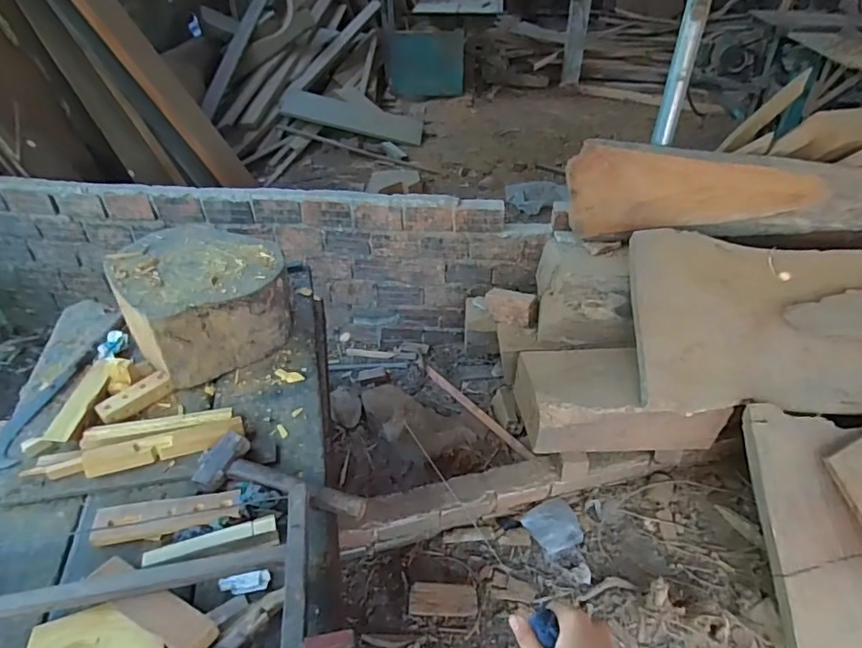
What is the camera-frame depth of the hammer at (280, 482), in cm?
99.9
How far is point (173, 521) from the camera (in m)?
0.941
